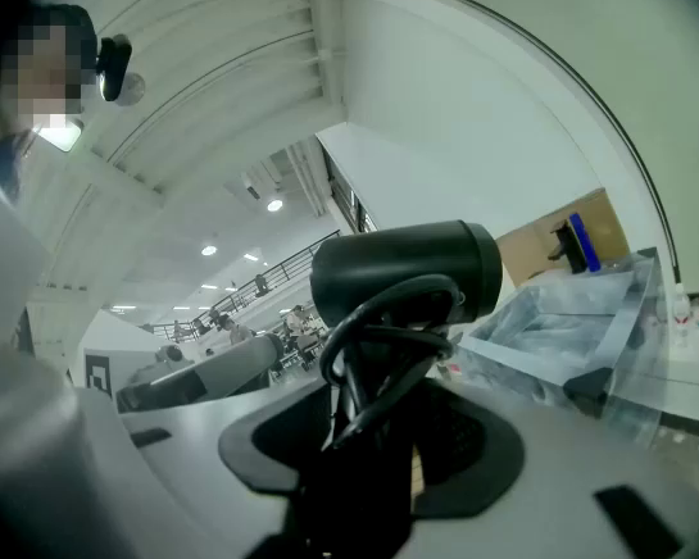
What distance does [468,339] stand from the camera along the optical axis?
519 mm

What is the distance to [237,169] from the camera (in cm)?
155.2

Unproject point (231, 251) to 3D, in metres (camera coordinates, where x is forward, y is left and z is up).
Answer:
(5.991, 3.932, 0.919)

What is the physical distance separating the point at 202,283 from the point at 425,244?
25.954 ft

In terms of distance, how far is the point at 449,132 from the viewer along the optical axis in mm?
716

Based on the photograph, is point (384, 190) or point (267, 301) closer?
point (384, 190)

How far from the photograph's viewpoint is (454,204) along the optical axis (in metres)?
0.980

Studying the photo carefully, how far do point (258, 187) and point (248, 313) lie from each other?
3832mm

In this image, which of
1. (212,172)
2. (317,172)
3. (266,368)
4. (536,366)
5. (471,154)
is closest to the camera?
(266,368)

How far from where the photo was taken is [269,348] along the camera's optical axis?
14.0cm

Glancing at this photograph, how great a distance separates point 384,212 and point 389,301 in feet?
7.225

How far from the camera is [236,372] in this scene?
0.389ft

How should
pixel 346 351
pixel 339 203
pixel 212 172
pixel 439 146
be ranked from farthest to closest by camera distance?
pixel 339 203 > pixel 212 172 > pixel 439 146 > pixel 346 351

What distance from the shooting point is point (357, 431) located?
0.079 metres

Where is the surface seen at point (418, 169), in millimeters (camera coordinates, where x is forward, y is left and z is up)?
(1117, -438, 720)

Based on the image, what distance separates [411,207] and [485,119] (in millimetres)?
969

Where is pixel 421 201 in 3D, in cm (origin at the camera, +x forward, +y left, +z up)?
(129.6, -51.4, 57.0)

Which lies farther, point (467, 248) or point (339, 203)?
point (339, 203)

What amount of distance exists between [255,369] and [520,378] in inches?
17.85

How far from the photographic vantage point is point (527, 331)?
0.511 meters

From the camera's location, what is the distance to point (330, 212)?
20.942ft

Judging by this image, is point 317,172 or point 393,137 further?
point 317,172

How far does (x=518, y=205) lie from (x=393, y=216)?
1.402 metres
